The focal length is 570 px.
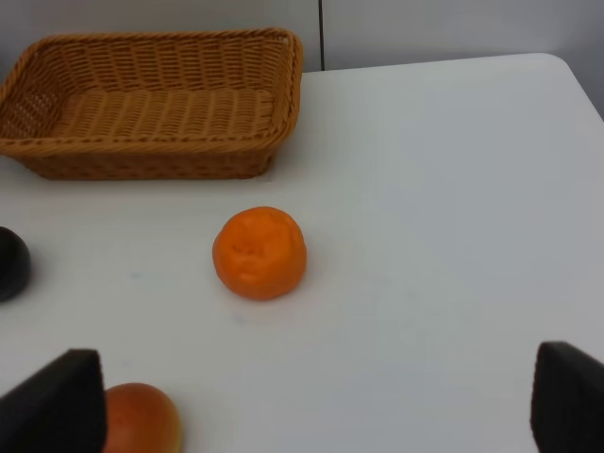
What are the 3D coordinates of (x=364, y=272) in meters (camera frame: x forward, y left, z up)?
(0.462, -0.053, -0.034)

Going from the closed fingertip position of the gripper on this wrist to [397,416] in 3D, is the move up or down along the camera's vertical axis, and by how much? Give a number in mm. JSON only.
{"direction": "down", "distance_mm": 92}

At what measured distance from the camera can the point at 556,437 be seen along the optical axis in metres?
0.109

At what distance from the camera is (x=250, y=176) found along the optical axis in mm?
548

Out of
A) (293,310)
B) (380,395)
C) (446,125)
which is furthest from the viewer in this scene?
(446,125)

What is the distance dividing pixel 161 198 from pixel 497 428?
34.9cm

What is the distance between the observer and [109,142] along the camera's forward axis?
49.7 centimetres

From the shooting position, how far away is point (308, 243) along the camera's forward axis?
0.488m

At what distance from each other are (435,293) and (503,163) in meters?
0.168

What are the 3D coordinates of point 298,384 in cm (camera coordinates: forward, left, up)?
(39.8, 0.1, -10.8)

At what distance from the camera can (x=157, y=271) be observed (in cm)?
48.1

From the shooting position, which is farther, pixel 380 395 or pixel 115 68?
pixel 115 68

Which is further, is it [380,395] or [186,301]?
[186,301]

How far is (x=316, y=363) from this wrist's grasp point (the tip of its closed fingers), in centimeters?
29.6

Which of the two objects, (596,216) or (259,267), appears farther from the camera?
(596,216)

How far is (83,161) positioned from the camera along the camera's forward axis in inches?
20.67

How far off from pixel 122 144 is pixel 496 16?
0.421 meters

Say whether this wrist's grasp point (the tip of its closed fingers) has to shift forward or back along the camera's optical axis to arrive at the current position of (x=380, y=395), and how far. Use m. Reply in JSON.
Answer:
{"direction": "forward", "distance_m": 0.268}

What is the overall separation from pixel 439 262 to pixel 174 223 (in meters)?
0.237

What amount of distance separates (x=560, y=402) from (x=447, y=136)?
1.609 ft

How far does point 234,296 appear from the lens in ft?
1.494

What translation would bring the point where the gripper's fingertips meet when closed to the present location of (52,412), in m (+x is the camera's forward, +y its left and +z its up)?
(-0.022, 0.047, 0.000)

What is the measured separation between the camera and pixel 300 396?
39.2 cm

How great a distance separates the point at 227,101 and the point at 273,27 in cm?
9.5

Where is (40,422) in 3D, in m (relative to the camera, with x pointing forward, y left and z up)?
(0.094, 0.043, -0.031)

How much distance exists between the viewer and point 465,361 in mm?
400

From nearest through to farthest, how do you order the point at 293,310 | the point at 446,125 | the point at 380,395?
1. the point at 380,395
2. the point at 293,310
3. the point at 446,125
